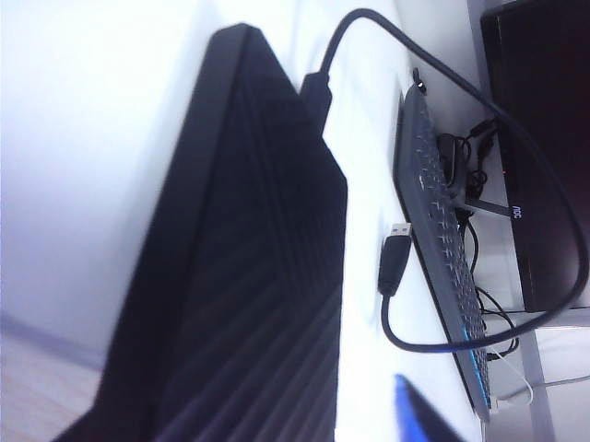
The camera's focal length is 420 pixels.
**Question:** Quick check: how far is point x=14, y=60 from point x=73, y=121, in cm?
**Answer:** Around 1.3 centimeters, point to point.

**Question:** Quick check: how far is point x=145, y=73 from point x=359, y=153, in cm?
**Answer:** Around 17.1 centimeters, point to point.

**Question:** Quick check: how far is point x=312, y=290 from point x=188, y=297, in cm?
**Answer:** Around 5.7 centimeters, point to point.

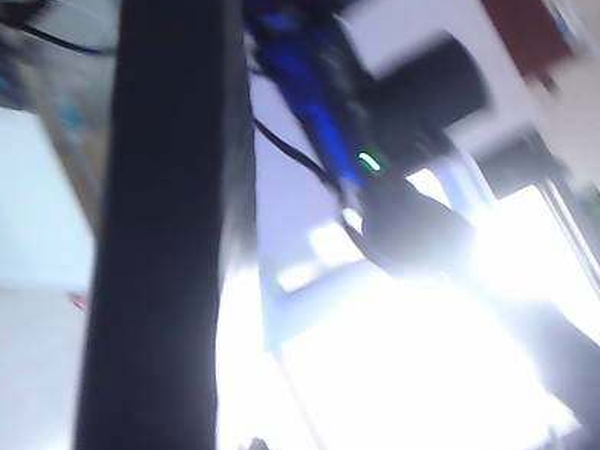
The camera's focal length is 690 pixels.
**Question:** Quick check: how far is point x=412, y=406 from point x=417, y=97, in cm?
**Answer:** Around 285.2 centimeters, point to point.

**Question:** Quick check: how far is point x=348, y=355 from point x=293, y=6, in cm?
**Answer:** Around 277.2 centimeters, point to point.

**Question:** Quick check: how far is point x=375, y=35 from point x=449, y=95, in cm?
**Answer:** Around 31.6 centimeters, point to point.

